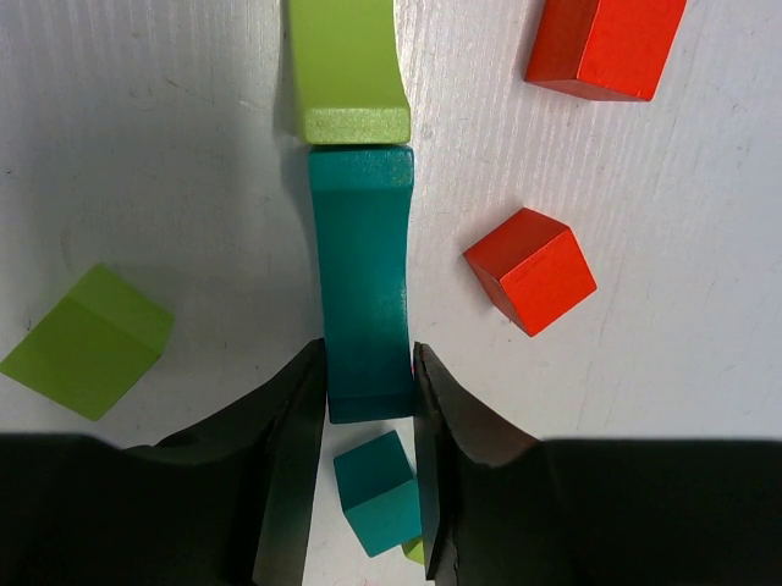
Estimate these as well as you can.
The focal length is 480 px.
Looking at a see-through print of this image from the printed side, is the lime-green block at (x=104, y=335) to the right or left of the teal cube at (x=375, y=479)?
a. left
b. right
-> a
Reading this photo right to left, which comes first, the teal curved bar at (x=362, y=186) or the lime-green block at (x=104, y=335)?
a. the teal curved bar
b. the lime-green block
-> a
